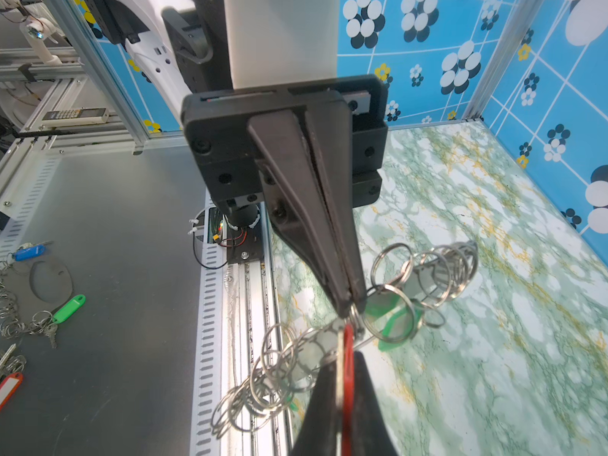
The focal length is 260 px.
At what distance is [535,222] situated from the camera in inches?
21.51

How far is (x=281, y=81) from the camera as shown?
0.122m

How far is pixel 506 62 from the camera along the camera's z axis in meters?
0.671

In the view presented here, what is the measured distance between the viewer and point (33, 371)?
450 mm

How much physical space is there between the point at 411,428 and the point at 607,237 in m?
0.601

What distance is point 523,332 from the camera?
42.3cm

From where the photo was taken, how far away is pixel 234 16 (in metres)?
0.094

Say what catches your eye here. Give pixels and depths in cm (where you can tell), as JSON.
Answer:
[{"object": "red-tagged key", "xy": [348, 394], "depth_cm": 7.1}, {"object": "green tag", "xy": [390, 344]}, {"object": "keyring", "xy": [424, 274]}]

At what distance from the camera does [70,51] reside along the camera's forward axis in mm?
948

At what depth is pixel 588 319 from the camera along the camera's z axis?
42.4 centimetres

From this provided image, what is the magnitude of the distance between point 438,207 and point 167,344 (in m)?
0.606

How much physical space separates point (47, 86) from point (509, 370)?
1382mm

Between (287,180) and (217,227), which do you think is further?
(217,227)

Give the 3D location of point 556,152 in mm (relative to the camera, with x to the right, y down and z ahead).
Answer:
(658, -185, 575)

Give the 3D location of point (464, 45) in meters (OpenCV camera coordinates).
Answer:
(0.453, -0.483, 0.653)

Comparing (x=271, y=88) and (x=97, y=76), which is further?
(x=97, y=76)

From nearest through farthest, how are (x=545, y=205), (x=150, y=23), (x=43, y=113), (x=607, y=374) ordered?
(x=150, y=23) < (x=607, y=374) < (x=545, y=205) < (x=43, y=113)

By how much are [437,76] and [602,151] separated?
441 millimetres
